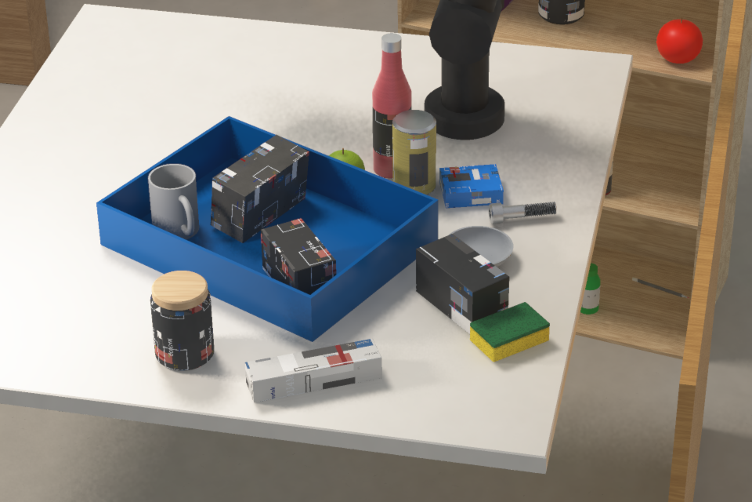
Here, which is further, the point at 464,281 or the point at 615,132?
the point at 615,132

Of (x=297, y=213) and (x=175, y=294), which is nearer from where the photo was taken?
(x=175, y=294)

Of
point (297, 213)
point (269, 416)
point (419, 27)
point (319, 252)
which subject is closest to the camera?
point (269, 416)

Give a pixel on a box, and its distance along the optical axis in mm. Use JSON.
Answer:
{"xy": [296, 256], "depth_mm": 2893}

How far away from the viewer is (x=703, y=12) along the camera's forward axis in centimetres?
394.9

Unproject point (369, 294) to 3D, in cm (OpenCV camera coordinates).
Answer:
(-0.9, 6.2, 293.4)

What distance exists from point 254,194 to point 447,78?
427 mm

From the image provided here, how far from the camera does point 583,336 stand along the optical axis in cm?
416.9

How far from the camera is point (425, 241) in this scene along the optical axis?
3.015 m

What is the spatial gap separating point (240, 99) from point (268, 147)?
1.062 feet

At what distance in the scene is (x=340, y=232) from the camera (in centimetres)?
306.4

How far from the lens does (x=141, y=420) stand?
9.044 ft

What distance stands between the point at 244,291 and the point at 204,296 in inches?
5.57

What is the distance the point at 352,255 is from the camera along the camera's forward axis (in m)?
3.015

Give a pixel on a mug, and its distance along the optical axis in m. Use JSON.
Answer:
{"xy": [174, 200], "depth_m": 3.008}

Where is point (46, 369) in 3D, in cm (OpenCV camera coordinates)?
(-44.9, 16.2, 280.7)

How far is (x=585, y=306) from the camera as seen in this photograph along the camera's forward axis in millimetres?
4207

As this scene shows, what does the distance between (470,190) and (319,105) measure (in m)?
0.381

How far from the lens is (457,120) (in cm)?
326.0
